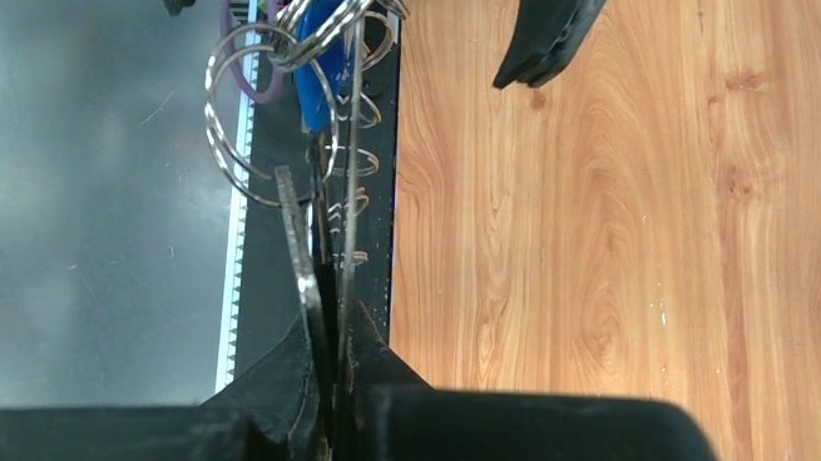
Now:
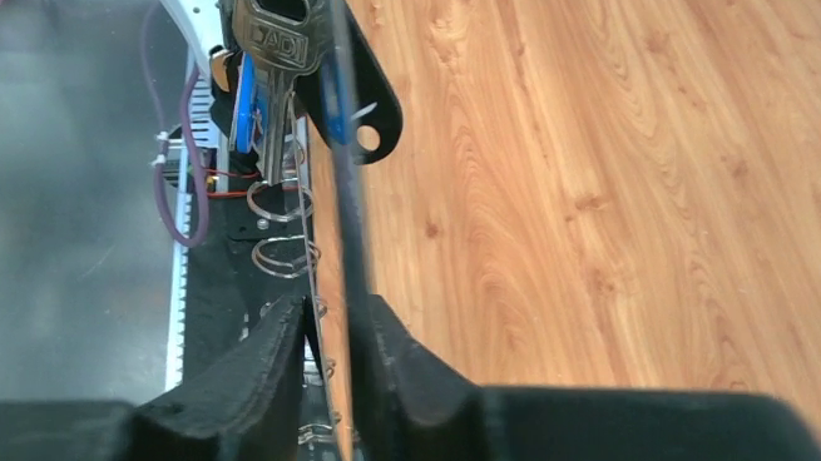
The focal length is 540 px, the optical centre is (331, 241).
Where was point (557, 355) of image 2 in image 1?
[661, 261]
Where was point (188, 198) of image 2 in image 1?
[258, 39]
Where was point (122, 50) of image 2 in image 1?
out of view
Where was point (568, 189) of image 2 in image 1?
[721, 61]
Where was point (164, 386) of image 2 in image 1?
[226, 249]
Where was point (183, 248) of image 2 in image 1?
[250, 101]
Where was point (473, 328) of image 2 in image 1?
[569, 221]
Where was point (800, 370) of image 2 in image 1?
out of view
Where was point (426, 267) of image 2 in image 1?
[526, 145]
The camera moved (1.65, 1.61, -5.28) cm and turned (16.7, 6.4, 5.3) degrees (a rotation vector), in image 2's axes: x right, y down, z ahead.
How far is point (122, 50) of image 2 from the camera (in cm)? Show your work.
Match in image 1: out of view, so can't triangulate
Depth by eye ≈ 60.8 cm
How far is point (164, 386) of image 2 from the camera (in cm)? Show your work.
Match in image 1: (226, 249)
Lens distortion: small
Without the rotation = (226, 249) rotated by (-16.7, -6.4, -5.3) degrees = (163, 428)
Parallax in y = 428 - 386 = 42 px
Pixels from centre = 428 - 241 = 187 px
Depth = (focal length * move down - pixels from centre * move ahead) / parallax = (540 * 1.61 - 187 * (-5.28)) / 42 = (869.4 - (-987.36)) / 42 = 1856.76 / 42 = 44.2 cm
